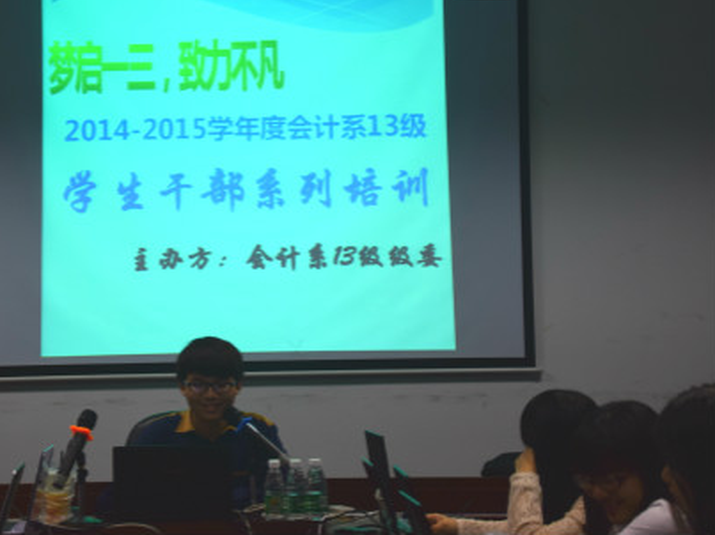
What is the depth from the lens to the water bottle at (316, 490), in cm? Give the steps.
Edges: (316, 458), (316, 515)
Real size parallel to the image plane ≈ 16.5 cm
Apparent size = 515 - 458 = 57 px
Focal length ≈ 2110 px
Depth = focal length * real size / apparent size = 2110 * 16.5 / 57 = 610.8 cm
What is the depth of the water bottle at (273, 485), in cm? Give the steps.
Edges: (273, 459), (275, 518)
Real size parallel to the image plane ≈ 17.1 cm
Apparent size = sqrt((275 - 273)^2 + (518 - 459)^2) = 59 px
Depth = focal length * real size / apparent size = 2110 * 17.1 / 59 = 611.5 cm
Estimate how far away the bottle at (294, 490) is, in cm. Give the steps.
Edges: (296, 458), (296, 516)
Real size parallel to the image plane ≈ 16.6 cm
Apparent size = 516 - 458 = 58 px
Depth = focal length * real size / apparent size = 2110 * 16.6 / 58 = 603.9 cm
